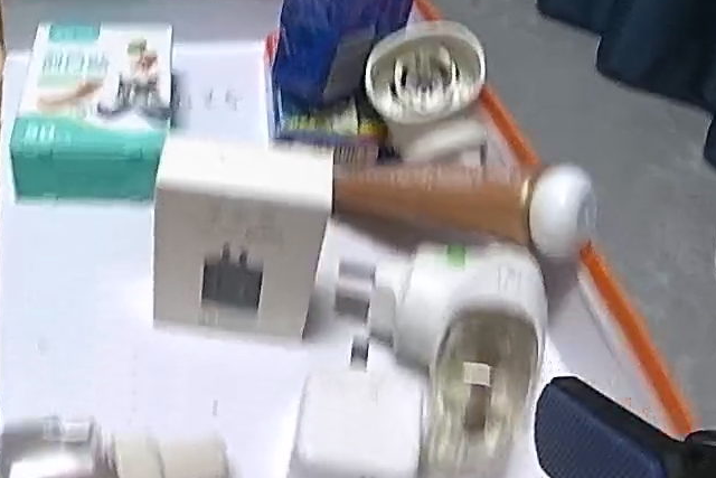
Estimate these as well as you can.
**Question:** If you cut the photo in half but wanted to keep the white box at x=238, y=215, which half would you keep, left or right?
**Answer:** left

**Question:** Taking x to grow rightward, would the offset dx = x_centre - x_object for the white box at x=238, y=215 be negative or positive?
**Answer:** positive

